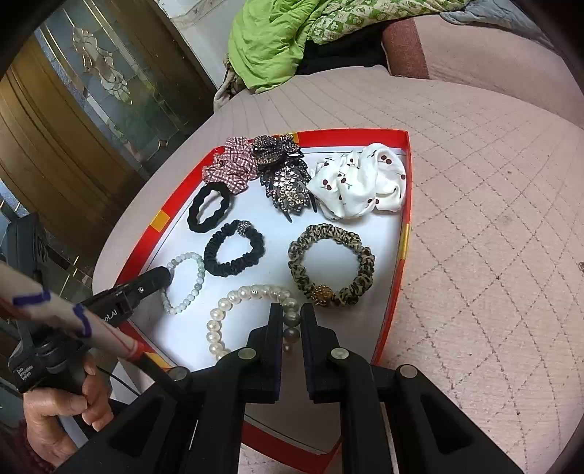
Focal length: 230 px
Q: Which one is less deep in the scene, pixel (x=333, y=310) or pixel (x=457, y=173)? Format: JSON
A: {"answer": "pixel (x=333, y=310)"}
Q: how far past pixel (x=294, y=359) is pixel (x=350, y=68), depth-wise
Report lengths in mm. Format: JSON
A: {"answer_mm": 292}
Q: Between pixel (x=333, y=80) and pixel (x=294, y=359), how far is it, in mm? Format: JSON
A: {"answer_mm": 533}
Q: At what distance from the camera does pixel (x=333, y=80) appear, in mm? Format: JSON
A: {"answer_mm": 390}
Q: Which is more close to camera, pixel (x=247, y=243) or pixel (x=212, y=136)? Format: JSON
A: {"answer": "pixel (x=247, y=243)"}
